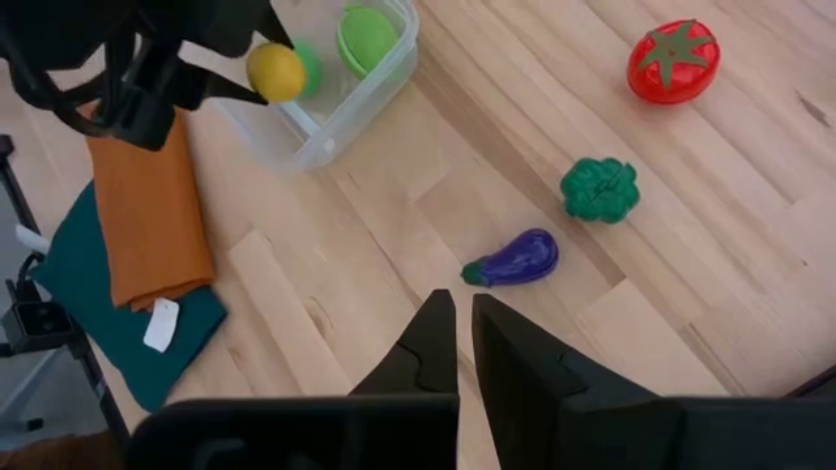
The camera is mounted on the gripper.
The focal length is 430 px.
- Suppose the image is mirrored top-to-bottom; is the red tomato at pixel (674, 59) then positioned lower in it than the dark green toy?
= yes
- Suppose a caption reads 'the red tomato at pixel (674, 59) appears on the right side of the purple eggplant'. Is the caption in error?
= no
- If the image were spun half a turn in its own plane, would the purple eggplant lie to the left or right of the red tomato at pixel (674, 59)?
= right
- After the wrist spins the camera 180 degrees about its viewing axis, where does the dark green toy appear, left or right?
= left
- If this photo were printed as a transparency, would the dark green toy appear on the left or right when viewed face-down?
= left
